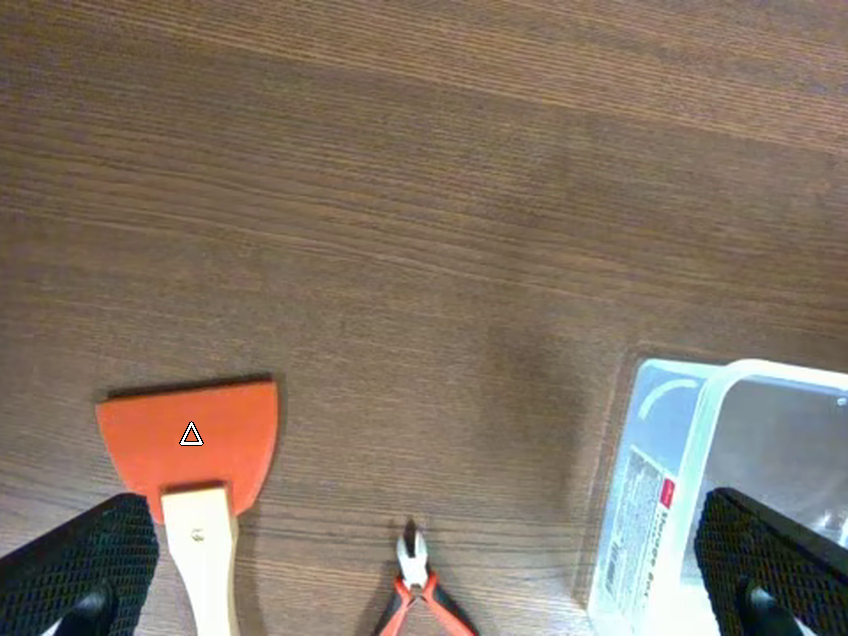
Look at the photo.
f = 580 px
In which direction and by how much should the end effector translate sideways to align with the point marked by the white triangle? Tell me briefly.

About 13.2 centimetres to the left, I think.

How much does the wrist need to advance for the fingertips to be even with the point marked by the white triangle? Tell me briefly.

Approximately 18.5 centimetres.

